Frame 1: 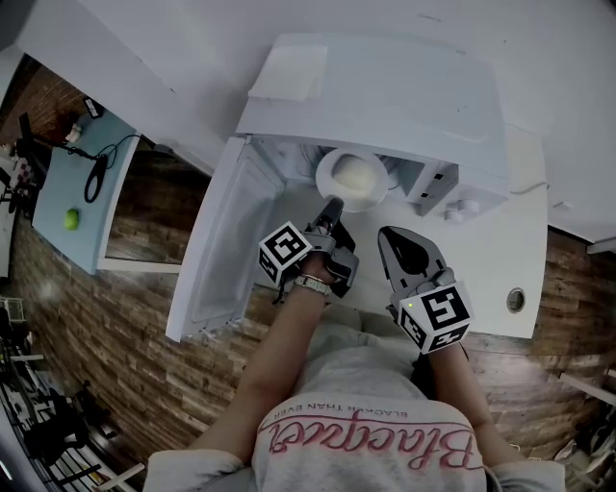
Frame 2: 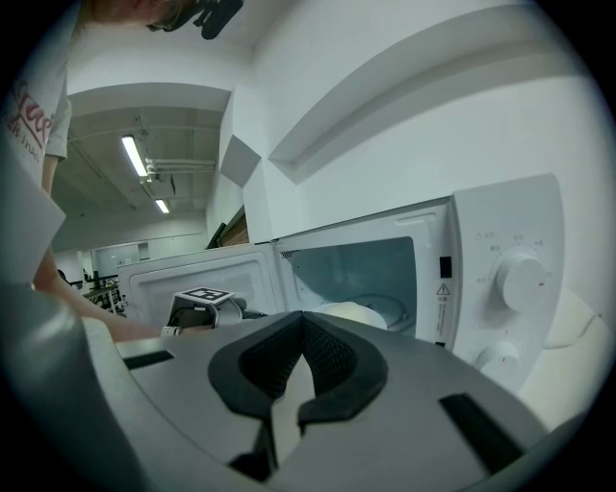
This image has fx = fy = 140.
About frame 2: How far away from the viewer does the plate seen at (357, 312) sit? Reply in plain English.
21.7 centimeters or so.

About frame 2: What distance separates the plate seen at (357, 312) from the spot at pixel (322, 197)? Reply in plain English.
Roughly 55.2 centimeters.

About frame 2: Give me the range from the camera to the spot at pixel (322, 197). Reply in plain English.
I'd estimate 66.4 centimeters.

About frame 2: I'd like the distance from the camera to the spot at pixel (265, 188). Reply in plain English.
Maybe 69.4 centimeters.

